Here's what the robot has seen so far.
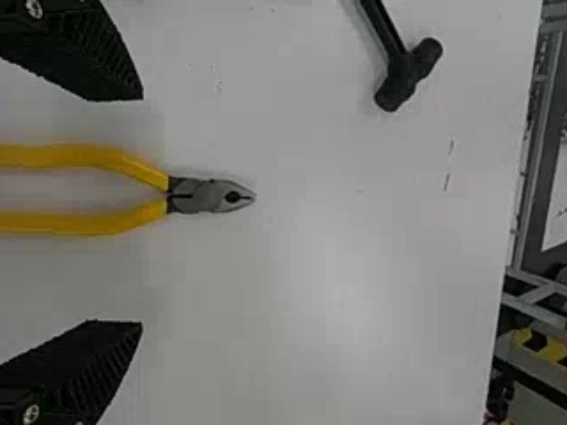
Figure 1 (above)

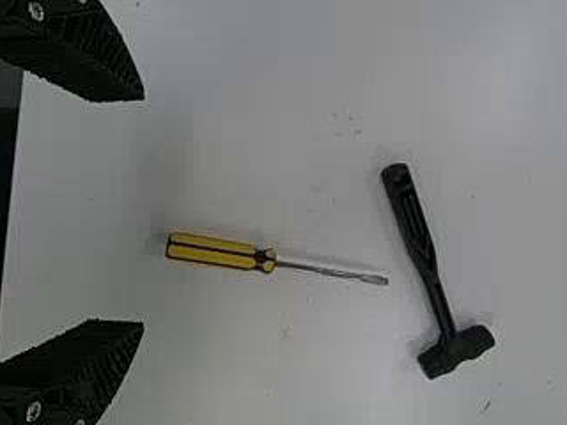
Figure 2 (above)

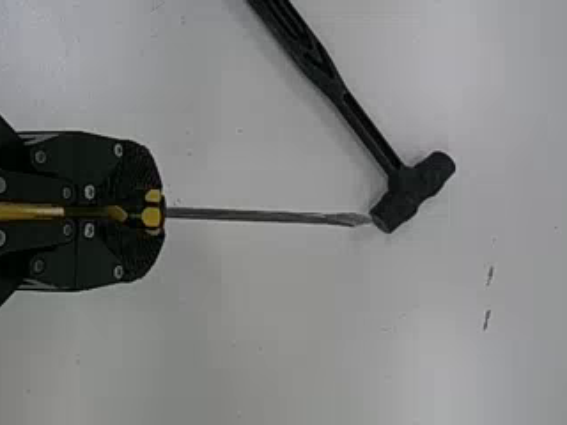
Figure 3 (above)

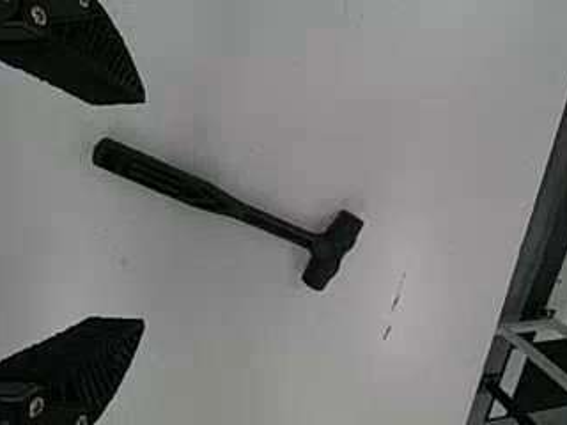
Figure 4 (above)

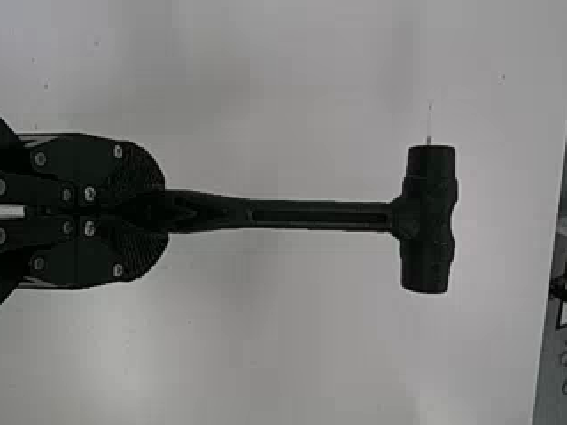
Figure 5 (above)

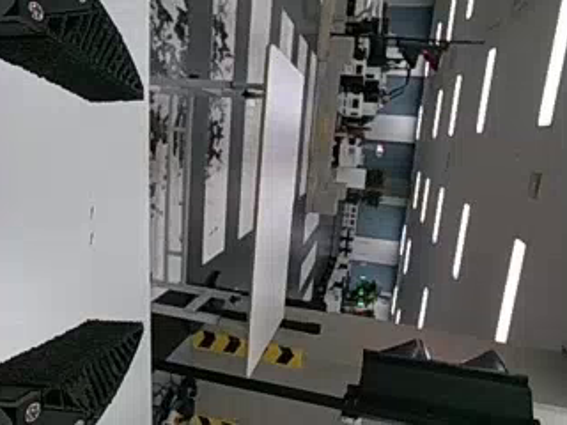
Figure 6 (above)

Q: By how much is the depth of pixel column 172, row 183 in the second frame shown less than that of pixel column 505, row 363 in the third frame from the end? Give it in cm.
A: 142.3 cm
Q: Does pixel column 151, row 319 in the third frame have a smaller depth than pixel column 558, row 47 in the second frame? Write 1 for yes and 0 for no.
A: 1
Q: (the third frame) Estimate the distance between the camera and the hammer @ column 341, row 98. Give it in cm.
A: 25.9 cm
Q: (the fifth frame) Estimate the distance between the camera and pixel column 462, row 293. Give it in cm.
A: 36.3 cm
